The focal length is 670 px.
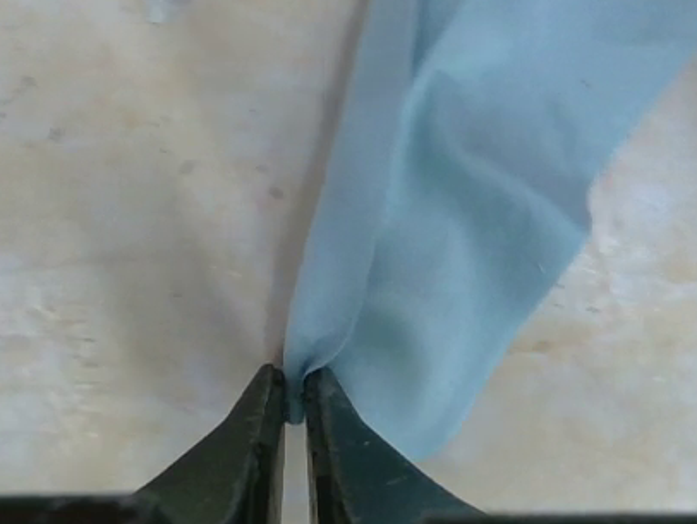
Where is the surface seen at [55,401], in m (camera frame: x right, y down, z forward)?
(-0.067, 0.032, 0.147)

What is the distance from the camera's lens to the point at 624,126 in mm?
147

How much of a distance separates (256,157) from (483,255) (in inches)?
2.09

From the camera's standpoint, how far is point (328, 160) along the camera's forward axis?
0.144 meters

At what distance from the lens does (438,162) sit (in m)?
0.145

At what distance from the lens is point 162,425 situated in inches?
5.91

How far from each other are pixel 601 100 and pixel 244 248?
0.081 m

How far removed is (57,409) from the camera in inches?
5.82

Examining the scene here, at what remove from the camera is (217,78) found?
0.140 metres

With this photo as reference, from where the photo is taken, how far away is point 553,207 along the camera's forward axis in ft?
0.482

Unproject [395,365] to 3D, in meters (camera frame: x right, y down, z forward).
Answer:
(0.010, 0.023, 0.150)

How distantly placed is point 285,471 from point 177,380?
0.108 feet

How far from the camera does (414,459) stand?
0.155 m

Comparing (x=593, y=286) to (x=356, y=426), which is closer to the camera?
(x=356, y=426)

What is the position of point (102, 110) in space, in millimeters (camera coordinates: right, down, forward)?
(-52, -32, 139)

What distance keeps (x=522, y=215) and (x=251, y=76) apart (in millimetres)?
64

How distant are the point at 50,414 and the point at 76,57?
0.261ft

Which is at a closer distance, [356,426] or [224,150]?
[356,426]

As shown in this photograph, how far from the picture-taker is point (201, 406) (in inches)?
5.91

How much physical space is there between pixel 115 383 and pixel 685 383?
130mm

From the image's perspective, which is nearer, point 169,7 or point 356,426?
point 356,426
